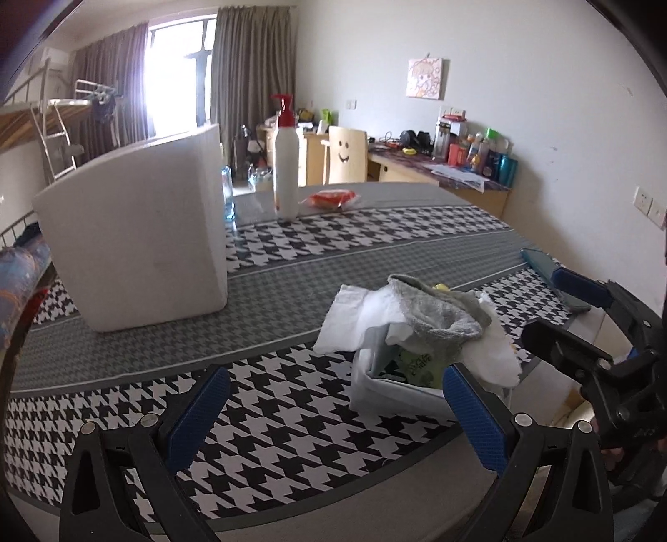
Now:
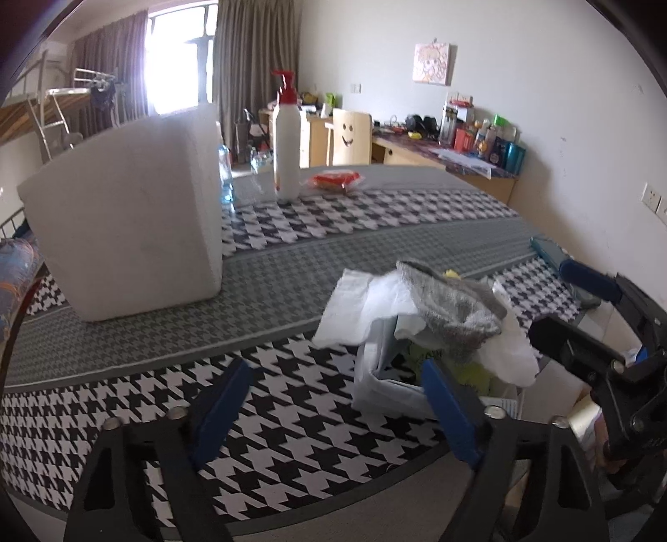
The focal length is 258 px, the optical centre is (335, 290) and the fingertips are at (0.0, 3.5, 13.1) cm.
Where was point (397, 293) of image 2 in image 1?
[388, 305]
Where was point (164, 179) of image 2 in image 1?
[176, 201]
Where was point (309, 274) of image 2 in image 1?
[309, 290]
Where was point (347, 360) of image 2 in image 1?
[345, 367]
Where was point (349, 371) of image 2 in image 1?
[347, 377]
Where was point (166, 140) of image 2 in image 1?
[177, 164]
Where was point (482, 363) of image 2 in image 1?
[466, 366]
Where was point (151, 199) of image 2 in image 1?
[164, 220]
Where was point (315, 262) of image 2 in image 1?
[314, 278]
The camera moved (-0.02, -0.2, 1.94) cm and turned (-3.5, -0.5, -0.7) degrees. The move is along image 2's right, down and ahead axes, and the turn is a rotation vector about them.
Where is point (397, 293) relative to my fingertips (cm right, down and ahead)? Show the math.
In image 1: (388, 305)
Lens distortion: small
Without the rotation = (388, 305) rotated by (3.5, 0.5, 0.7) degrees = (390, 290)
Parallax in x = 390 - 397 = -7 px, too small to triangulate
Depth ≈ 14.8 cm
Right of the camera = (x - centre x) × depth / focal length = (397 - 335) × 14.8 / 258 = 3.6 cm
Down from the camera = (y - centre y) × depth / focal length = (293 - 290) × 14.8 / 258 = 0.2 cm
From the fingertips = (right, down, depth) - fingertips = (3.6, 0.2, 14.8) - (0.0, 3.5, 13.1) = (3.6, -3.3, 1.7) cm
Between the fingers? no
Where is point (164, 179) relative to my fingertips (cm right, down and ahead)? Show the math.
In image 1: (176, 201)
Lens distortion: too large to triangulate
Depth ≈ 12.7 cm
Right of the camera ≈ -11.0 cm
Down from the camera ≈ -7.1 cm
From the fingertips = (right, down, depth) - fingertips = (-11.0, -7.1, 12.7) - (0.0, 3.5, 13.1) = (-11.0, -10.6, -0.4) cm
Between the fingers? no
